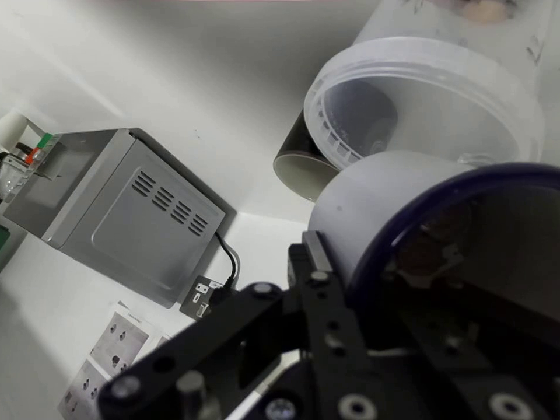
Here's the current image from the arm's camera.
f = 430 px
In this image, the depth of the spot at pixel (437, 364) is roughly 8.9 centimeters.
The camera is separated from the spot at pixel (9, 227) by 129.8 centimeters.
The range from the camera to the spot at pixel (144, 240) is 69.5 centimeters.
